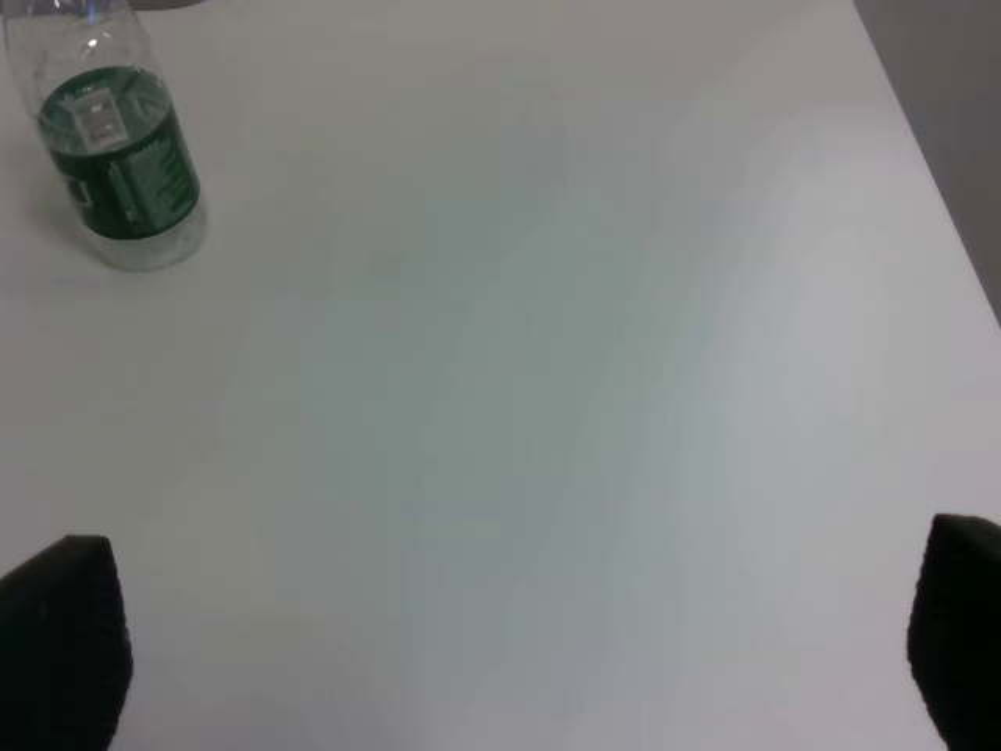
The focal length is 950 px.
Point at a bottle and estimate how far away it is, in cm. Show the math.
Pixel: (118, 157)
Opposite edges: (45, 147), (171, 100)
Size in pixels = √((171 − 45)² + (147 − 100)²) = 134 px
True size ≈ 5.2 cm
Distance = focal length × true size ÷ size in pixels = 950 × 5.2 ÷ 134 = 36.9 cm
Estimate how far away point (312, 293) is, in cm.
44.8
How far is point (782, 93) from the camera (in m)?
0.577
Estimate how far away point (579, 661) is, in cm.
34.6
